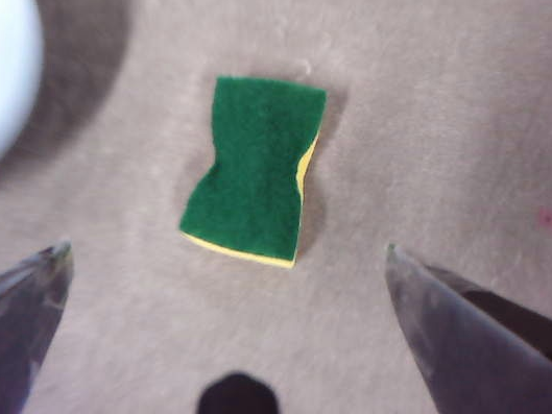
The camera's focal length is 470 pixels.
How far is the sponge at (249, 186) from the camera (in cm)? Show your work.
True size ≈ 10.0 cm
Opposite edges: (234, 254), (274, 80)
Size in the image = √((274 - 234)² + (254 - 80)²) = 179 px
Distance from the camera = focal length × true size / size in the image = 470 × 10.0 / 179 = 26.3 cm
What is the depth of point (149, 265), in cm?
29.2
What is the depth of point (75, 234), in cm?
30.7
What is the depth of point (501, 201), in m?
0.259
